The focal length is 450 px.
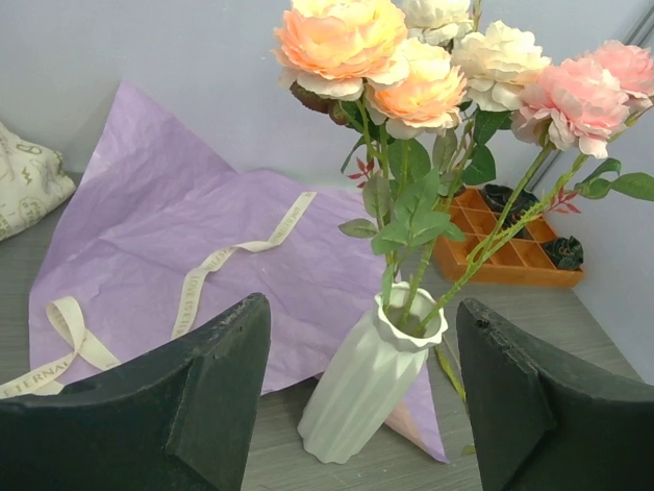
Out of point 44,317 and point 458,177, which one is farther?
point 44,317

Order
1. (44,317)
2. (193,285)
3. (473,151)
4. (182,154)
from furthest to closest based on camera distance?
(182,154) > (193,285) > (44,317) > (473,151)

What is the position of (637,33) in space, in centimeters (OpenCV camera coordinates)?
(62.6, -42.7, 84.5)

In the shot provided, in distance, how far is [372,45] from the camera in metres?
0.230

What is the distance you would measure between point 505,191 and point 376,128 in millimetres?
820

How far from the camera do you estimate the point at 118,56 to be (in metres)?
0.657

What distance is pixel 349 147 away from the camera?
883 mm

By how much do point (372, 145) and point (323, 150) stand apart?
56.2 cm

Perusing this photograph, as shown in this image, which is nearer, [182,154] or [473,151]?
[473,151]

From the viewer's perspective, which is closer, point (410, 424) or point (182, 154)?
point (410, 424)

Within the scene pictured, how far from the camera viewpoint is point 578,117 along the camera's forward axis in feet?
0.921

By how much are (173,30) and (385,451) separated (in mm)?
635

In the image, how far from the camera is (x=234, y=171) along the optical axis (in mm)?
841

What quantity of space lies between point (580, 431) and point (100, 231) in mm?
669

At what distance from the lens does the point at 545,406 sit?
0.231 feet

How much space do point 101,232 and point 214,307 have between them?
18.6 cm

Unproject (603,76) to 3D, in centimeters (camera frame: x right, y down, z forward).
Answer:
(18.2, -11.1, 27.9)

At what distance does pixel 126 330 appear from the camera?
21.70 inches

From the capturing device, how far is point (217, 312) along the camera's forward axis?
61.0 cm

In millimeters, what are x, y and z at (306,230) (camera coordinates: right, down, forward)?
(-33, -26, 799)

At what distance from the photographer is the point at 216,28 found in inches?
26.16

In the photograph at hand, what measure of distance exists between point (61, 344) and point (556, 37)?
3.077 feet

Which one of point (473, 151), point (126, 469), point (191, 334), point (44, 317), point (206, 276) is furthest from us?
point (206, 276)
